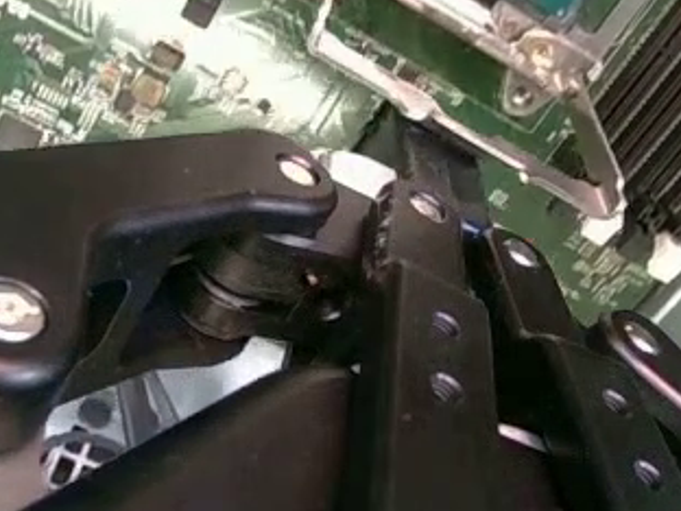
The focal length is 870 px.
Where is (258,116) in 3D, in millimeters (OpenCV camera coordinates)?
(-20, -34, 210)

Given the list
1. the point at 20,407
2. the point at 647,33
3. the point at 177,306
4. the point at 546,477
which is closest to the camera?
the point at 20,407

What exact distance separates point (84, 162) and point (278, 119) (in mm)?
119

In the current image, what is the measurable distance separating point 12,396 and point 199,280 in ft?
0.151

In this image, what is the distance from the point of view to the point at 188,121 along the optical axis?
0.692 feet

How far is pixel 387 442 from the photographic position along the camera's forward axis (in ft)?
0.238

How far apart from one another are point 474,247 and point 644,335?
0.029m

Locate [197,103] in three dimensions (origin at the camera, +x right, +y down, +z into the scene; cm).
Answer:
(-3.4, -3.7, 20.8)

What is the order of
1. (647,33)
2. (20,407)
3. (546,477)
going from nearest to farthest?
(20,407)
(546,477)
(647,33)

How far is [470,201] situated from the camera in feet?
0.460

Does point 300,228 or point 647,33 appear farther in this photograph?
point 647,33

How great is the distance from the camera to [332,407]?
8.3cm

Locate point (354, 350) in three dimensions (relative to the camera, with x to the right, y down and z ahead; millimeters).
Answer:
(2, 10, 94)

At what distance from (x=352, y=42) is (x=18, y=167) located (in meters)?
0.124

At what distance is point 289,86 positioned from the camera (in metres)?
0.205

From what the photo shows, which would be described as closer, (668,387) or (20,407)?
(20,407)

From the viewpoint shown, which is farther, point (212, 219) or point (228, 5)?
point (228, 5)

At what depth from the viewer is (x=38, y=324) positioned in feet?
0.232

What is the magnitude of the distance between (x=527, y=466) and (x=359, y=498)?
28mm

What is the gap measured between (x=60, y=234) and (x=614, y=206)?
0.491 ft

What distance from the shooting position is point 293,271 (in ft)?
0.381

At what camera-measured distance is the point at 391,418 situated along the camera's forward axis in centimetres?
7.5

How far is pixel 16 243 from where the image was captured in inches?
3.04
